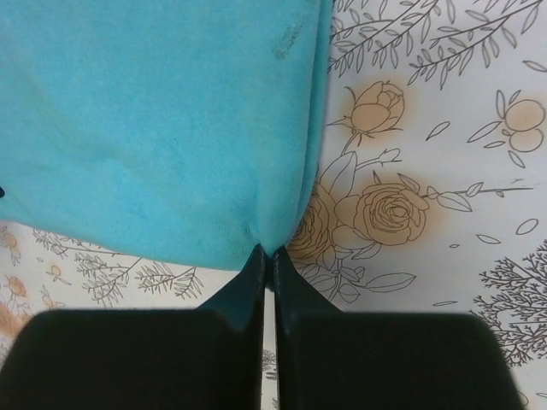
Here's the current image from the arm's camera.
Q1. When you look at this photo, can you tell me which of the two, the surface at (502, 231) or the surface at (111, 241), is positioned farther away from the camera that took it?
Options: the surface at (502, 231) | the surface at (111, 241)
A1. the surface at (111, 241)

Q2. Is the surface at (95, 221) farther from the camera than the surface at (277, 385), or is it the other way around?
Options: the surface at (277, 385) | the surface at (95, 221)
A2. the surface at (95, 221)

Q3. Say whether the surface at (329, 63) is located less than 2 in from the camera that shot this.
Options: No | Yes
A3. No

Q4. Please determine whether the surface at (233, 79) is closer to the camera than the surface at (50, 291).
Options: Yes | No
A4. Yes

